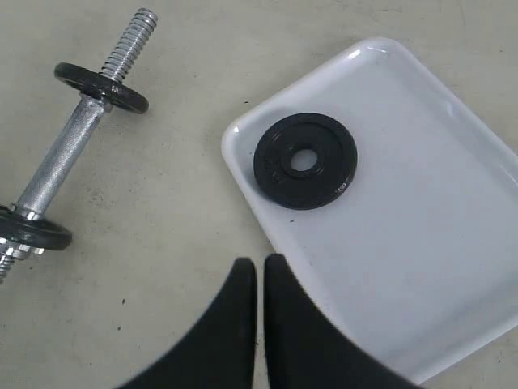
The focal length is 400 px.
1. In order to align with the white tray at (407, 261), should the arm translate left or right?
right
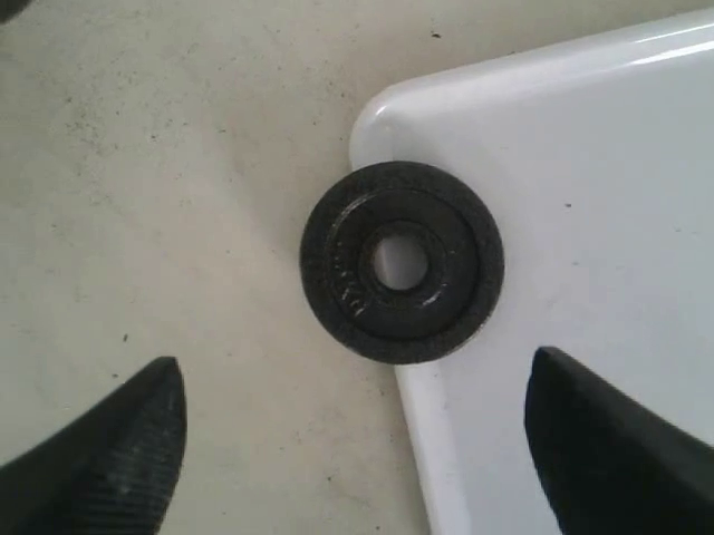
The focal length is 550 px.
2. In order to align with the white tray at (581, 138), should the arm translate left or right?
right
